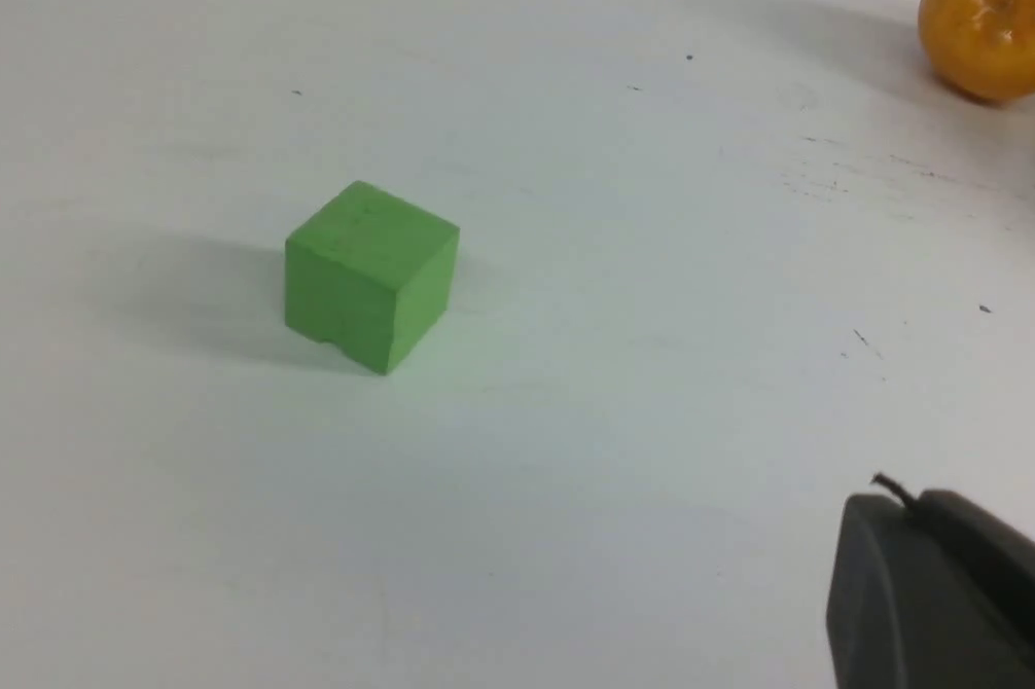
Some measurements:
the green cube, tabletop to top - 0.03 m
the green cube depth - 0.24 m
